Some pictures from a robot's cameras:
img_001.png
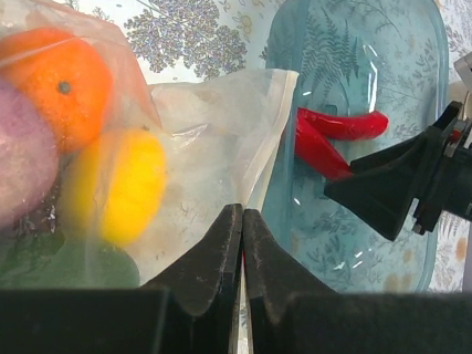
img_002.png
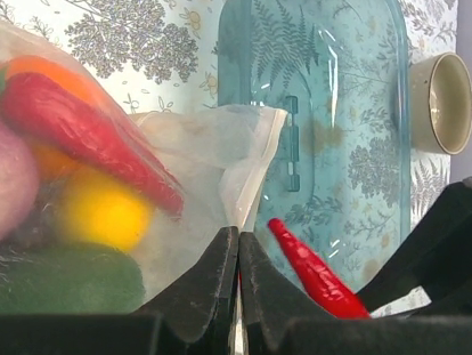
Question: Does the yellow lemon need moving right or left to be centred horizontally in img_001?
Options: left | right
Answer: right

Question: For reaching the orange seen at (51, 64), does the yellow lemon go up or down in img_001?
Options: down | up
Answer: up

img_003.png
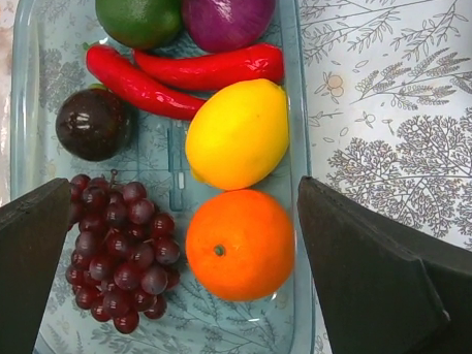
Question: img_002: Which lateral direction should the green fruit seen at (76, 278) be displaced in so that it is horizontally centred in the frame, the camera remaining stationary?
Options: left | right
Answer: right

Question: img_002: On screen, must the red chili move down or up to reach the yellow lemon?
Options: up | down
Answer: down

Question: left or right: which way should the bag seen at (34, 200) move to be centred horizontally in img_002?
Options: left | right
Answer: right

